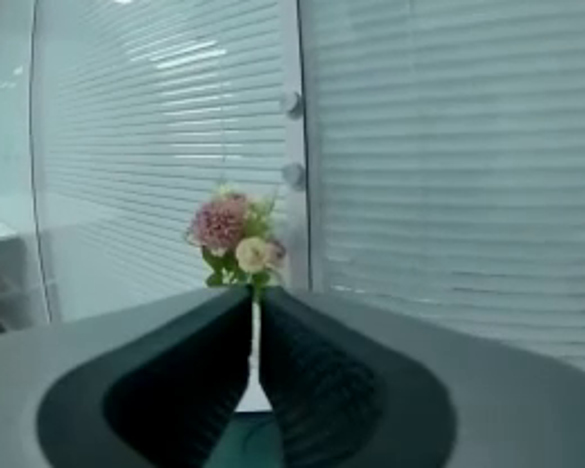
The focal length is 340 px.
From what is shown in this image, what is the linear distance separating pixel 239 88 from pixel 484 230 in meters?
0.42

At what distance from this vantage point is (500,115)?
359mm

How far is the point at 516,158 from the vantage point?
1.201 feet

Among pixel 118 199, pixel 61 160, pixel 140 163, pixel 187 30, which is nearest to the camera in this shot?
pixel 187 30

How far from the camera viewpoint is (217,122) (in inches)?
22.11

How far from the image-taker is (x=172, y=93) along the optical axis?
60.1 cm

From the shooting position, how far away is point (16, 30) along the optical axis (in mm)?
1002

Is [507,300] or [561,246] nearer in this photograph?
[561,246]

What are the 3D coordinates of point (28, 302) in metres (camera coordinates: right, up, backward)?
(-1.198, -0.399, -1.379)

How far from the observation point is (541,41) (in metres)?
0.31

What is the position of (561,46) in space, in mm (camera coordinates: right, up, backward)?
(320, 188, -299)

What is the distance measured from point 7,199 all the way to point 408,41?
172.7 cm

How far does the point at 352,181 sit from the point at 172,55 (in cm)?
43.7

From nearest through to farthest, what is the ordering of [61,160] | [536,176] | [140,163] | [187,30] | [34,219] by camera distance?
[536,176]
[187,30]
[140,163]
[61,160]
[34,219]

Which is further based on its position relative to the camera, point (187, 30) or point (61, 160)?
point (61, 160)

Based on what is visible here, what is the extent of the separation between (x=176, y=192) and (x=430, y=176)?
469 millimetres

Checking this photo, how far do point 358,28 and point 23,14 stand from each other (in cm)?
145.0

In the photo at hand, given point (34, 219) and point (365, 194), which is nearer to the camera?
point (365, 194)

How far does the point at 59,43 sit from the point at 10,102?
0.58 meters

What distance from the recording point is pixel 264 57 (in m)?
0.48

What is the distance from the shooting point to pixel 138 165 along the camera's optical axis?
0.70 meters

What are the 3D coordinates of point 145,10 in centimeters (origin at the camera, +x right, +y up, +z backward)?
(-32.8, 47.6, -58.8)

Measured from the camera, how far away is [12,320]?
64.49 inches
